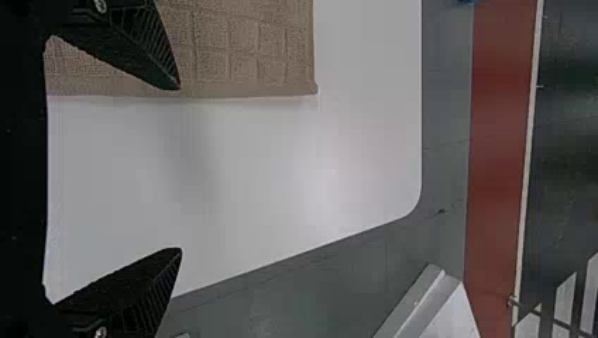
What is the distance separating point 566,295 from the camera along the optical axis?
3339mm

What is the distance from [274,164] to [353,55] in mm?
152

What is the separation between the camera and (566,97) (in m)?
2.711

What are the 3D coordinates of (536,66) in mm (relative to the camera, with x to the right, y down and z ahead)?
(1797, -779, 2338)

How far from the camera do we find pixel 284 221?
1.051 feet

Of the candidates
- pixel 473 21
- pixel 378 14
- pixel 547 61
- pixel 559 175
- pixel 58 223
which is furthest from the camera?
pixel 559 175

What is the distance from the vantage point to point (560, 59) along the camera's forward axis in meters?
2.557

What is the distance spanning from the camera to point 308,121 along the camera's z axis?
0.320 metres

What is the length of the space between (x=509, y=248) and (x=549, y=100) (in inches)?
50.21

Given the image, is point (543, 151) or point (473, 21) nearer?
point (473, 21)

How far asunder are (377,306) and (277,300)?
25.52 inches

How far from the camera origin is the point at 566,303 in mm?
3341

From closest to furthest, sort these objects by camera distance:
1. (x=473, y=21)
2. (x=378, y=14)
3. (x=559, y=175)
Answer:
1. (x=378, y=14)
2. (x=473, y=21)
3. (x=559, y=175)

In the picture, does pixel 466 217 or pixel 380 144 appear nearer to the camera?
pixel 380 144

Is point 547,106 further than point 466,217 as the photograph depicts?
Yes

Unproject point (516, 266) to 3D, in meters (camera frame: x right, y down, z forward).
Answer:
(1.811, 0.844, 2.576)

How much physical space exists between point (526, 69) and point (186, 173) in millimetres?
2784

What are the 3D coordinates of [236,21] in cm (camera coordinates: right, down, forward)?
(-5.9, -12.8, 26.7)

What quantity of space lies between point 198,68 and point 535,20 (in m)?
2.869

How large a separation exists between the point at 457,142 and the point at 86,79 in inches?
79.47

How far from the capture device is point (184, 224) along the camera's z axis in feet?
0.869

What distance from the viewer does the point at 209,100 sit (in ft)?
0.865

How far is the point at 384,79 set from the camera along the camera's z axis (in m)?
0.371
